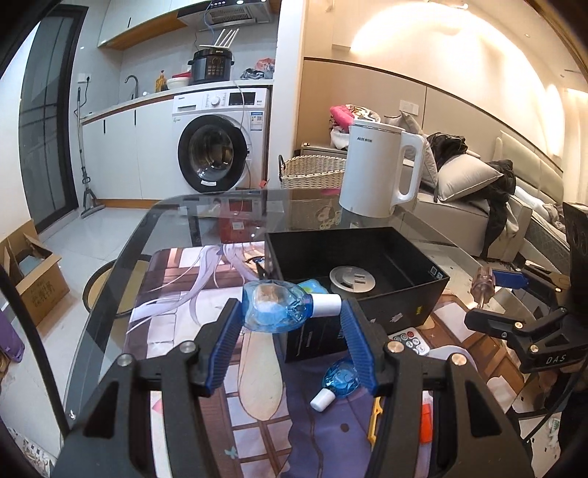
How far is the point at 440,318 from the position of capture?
24.0cm

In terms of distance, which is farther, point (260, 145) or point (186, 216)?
point (260, 145)

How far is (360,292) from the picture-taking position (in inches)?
9.81

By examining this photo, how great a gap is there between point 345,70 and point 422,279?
1.81 meters

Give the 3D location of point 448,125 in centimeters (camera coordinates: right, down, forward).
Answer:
(135.4, -103.5, 141.6)

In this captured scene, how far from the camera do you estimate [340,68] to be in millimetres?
1345

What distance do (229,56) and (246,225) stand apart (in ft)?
4.47

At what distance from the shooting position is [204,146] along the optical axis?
126.3 centimetres

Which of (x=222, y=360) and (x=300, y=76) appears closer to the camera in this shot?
(x=222, y=360)

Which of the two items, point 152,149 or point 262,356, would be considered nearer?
point 262,356

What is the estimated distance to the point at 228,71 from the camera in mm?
1096

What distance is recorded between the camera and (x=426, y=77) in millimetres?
1262

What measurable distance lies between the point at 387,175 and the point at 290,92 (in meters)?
0.93

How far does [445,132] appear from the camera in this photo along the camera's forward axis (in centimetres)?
144.9

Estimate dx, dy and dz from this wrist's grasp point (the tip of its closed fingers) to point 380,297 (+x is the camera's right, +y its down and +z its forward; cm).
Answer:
(7.2, 0.9, 4.2)

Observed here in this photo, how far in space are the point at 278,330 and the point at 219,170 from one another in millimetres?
1323

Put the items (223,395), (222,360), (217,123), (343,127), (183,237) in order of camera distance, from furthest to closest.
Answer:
1. (343,127)
2. (217,123)
3. (183,237)
4. (223,395)
5. (222,360)

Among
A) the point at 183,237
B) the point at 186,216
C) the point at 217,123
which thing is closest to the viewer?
the point at 183,237

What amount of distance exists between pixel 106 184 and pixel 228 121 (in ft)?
4.46

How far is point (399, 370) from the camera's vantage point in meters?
0.06

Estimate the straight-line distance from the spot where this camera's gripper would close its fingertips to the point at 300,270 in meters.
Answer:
0.15

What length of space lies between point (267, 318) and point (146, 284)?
238 mm

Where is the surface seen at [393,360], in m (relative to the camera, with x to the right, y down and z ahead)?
(0.037, 0.043, 0.069)

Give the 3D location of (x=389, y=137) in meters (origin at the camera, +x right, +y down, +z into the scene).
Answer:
(0.210, -0.232, 0.420)

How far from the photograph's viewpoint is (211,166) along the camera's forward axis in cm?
130.4

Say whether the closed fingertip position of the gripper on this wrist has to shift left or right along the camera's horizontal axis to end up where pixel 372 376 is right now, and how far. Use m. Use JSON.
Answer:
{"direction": "right", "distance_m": 0.028}

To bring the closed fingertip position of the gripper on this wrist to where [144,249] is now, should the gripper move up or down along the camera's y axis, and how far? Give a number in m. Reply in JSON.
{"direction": "up", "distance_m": 0.026}
